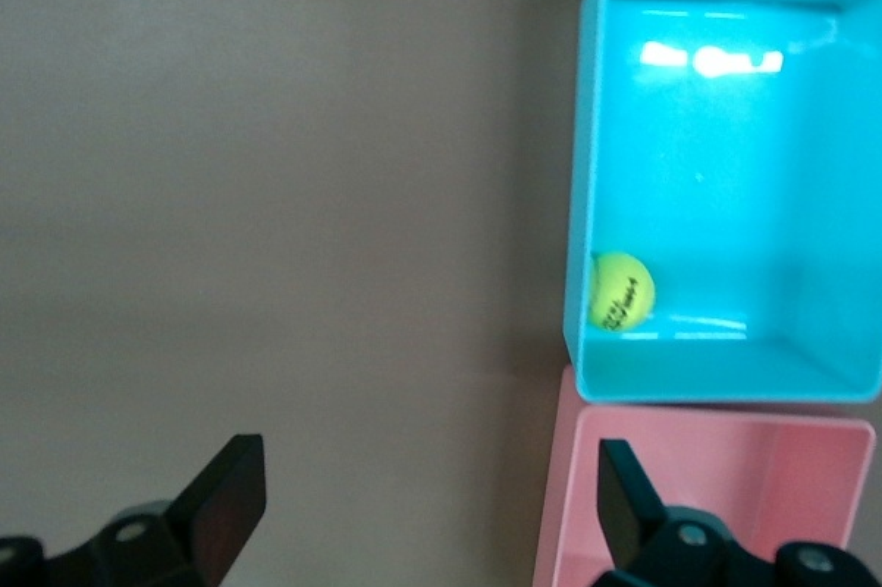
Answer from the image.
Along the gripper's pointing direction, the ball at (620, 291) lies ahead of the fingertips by 299 millimetres.
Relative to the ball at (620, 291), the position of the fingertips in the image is lower.
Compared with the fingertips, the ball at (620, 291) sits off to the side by 133 millimetres right.
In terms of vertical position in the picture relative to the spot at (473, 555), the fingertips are further up.
